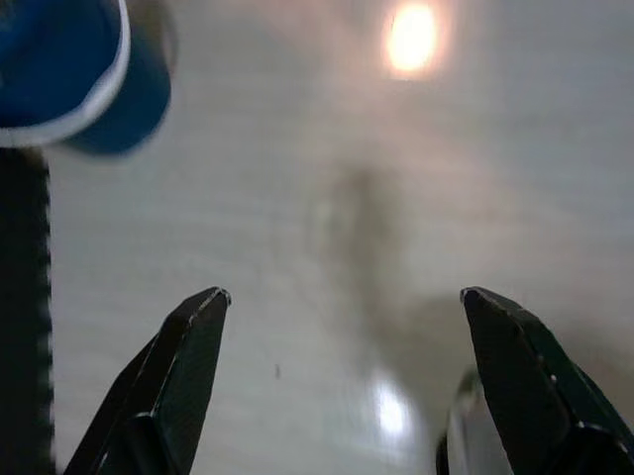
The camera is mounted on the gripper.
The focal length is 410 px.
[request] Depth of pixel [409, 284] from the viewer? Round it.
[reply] 22 inches
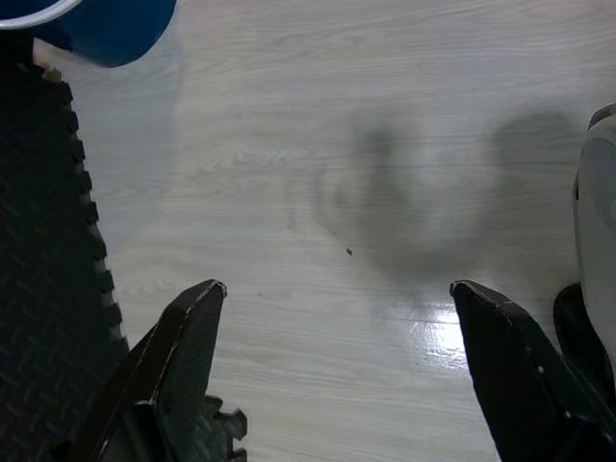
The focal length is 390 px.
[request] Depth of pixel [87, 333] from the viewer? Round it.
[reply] 23 inches
